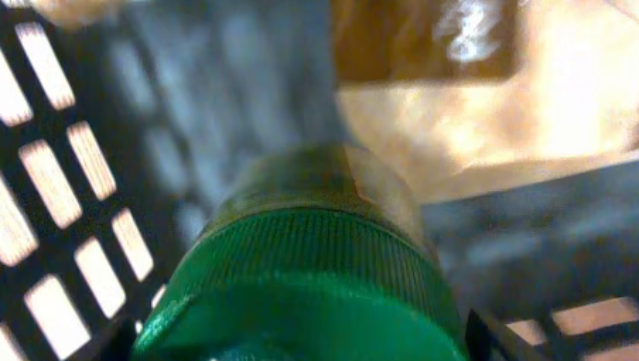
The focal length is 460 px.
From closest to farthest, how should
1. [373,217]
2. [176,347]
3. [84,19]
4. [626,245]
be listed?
[176,347], [373,217], [84,19], [626,245]

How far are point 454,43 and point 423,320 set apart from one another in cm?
11.6

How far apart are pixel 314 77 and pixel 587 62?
94 millimetres

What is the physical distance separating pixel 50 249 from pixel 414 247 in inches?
4.48

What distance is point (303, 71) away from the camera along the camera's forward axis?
178mm

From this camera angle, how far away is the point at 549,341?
177 millimetres

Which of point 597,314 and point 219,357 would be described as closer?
point 219,357

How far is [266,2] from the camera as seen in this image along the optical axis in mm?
170

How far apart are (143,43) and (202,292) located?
5.48 inches

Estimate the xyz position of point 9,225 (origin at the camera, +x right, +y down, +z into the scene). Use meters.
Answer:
(-0.089, 0.013, 0.128)

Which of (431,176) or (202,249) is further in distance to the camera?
(431,176)

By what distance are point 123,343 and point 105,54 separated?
5.33 inches

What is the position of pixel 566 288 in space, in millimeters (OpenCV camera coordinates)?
(106, 46, 199)

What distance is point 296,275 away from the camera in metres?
0.068

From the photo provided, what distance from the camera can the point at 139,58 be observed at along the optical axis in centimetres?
17.9

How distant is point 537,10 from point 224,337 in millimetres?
142

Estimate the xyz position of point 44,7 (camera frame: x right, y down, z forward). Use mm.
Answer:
(-85, -53, 138)

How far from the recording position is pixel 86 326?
0.145 meters

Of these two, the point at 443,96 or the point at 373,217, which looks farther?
the point at 443,96

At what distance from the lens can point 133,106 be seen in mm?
184

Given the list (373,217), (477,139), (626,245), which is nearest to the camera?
(373,217)

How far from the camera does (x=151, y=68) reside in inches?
7.09

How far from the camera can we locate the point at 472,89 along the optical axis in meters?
0.163
